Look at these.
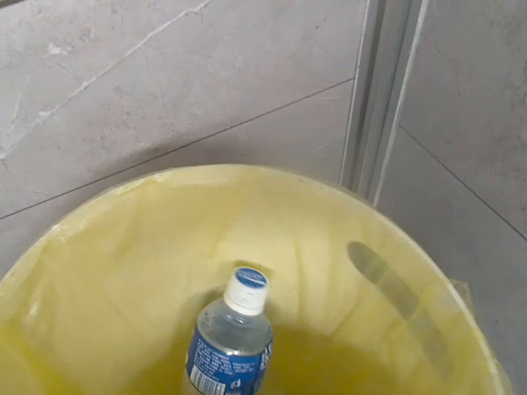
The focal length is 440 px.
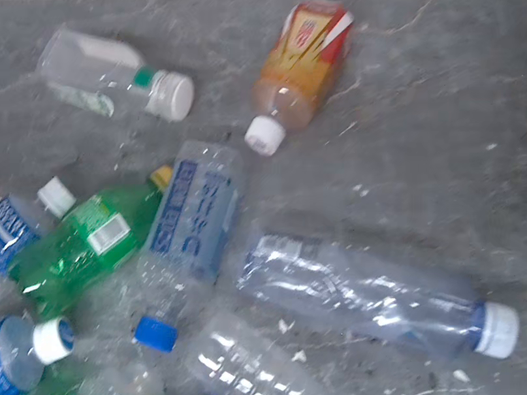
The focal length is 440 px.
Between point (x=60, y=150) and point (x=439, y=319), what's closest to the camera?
point (x=439, y=319)
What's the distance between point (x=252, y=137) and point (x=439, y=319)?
roughly 193 millimetres
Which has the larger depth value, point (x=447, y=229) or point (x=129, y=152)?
point (x=129, y=152)
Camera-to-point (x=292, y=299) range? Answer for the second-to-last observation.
roughly 363 millimetres
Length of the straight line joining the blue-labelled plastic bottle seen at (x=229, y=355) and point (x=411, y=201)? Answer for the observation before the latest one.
roughly 286 millimetres
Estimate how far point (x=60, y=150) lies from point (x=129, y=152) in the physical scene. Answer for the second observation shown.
roughly 83 millimetres
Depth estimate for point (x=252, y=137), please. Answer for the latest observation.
roughly 389 millimetres
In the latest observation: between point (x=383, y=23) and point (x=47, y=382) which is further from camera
point (x=383, y=23)
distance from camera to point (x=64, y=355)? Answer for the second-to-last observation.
roughly 291 millimetres
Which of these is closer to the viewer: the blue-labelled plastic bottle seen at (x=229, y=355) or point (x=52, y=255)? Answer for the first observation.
point (x=52, y=255)
